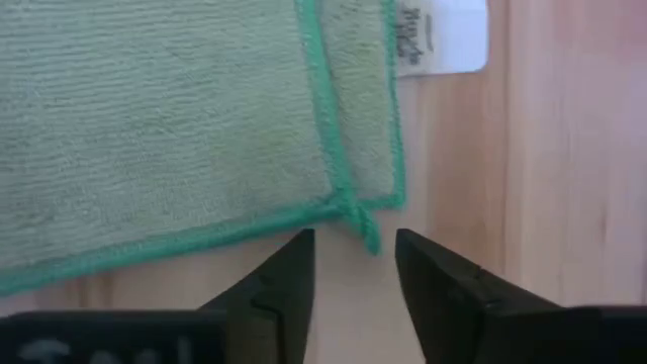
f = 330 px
alignment offset from the tool axis to the small white care tag - Right 32 mm / up 68 mm.
claw alignment to the green towel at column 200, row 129 - Left 50 mm / up 35 mm.
